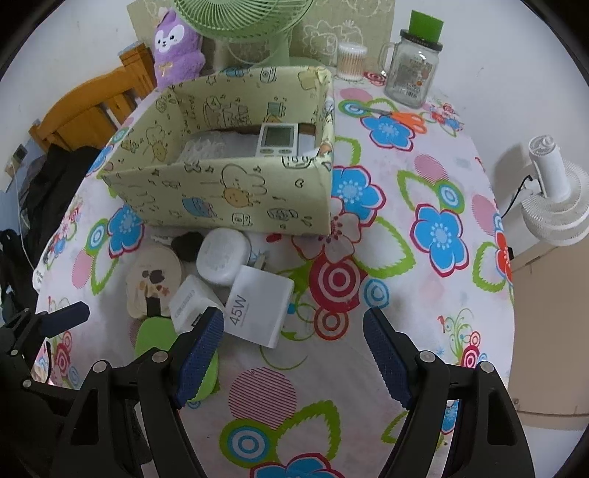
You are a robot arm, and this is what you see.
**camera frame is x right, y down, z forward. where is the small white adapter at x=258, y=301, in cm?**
(-2.6, 3.7, 16.6)

